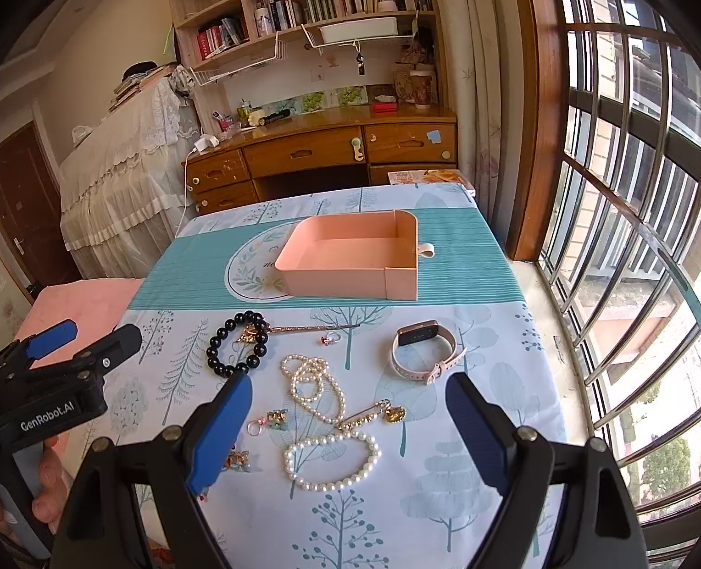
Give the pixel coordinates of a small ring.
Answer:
(329, 339)

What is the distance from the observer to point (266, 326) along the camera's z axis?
324 mm

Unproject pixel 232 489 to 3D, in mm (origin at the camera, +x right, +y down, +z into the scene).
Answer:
(-111, 190, 194)

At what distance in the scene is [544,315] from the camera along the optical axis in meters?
0.684

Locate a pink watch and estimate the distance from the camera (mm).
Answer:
(423, 356), 274 mm

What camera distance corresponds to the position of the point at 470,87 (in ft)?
2.336

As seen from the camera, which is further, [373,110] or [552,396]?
[373,110]

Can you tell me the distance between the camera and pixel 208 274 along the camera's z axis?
447mm

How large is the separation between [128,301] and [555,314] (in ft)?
4.309

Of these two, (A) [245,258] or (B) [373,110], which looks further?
(B) [373,110]

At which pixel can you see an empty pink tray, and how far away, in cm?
(347, 283), 33.4 cm

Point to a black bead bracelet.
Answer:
(236, 343)

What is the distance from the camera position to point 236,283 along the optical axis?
41.3cm

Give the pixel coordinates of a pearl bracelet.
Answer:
(331, 460)

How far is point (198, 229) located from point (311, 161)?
0.595 m

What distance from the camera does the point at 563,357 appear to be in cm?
57.3

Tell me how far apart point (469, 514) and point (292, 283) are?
32.1 cm

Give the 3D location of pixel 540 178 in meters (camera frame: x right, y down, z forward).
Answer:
(0.553, -0.319, 0.642)

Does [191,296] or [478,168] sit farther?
[478,168]

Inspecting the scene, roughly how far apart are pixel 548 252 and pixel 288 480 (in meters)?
0.983

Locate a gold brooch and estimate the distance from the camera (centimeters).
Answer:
(375,416), 23.1 centimeters

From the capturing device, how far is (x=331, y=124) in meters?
0.912

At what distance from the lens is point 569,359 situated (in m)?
0.562
